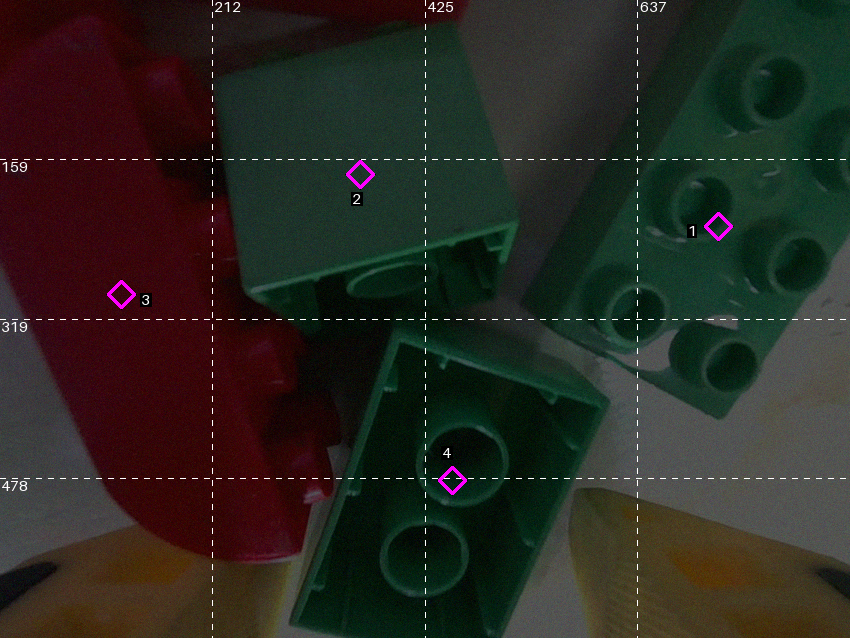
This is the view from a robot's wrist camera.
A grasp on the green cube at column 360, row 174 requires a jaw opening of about 3.1 cm.
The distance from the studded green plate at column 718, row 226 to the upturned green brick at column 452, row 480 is 5.1 cm.
